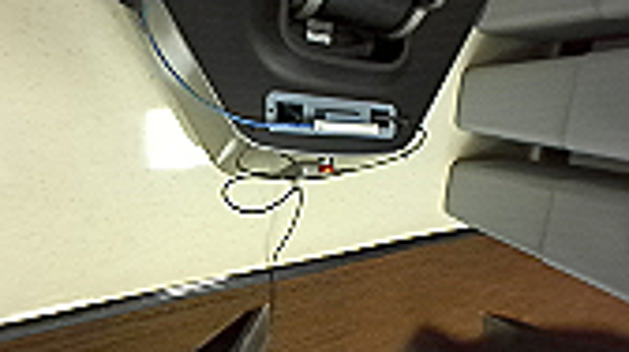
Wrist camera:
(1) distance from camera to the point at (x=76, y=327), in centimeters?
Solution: Roughly 74.3 centimeters.
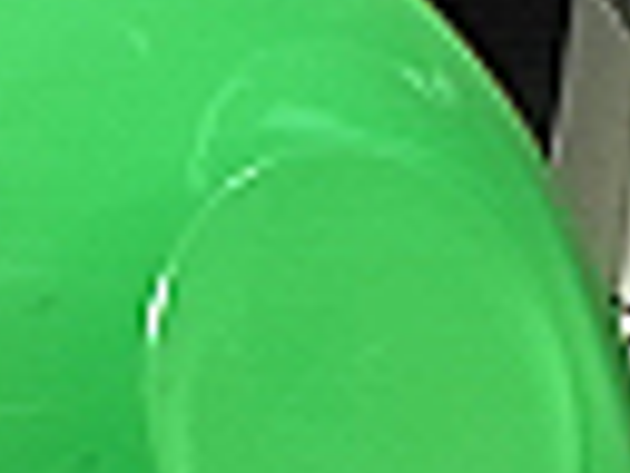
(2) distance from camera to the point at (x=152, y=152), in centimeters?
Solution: Roughly 19.4 centimeters.
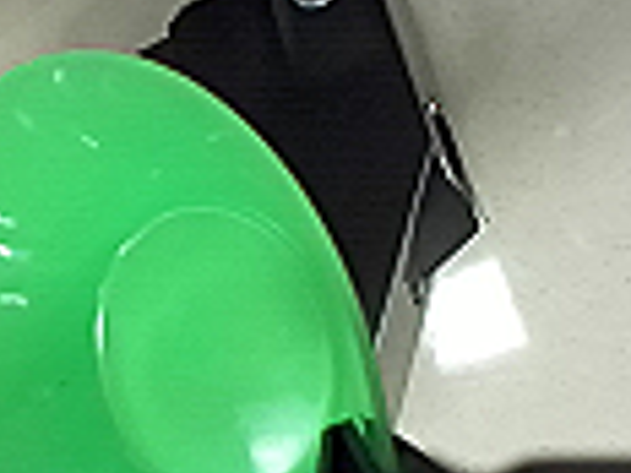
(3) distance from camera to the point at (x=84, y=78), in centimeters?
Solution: Roughly 15.1 centimeters.
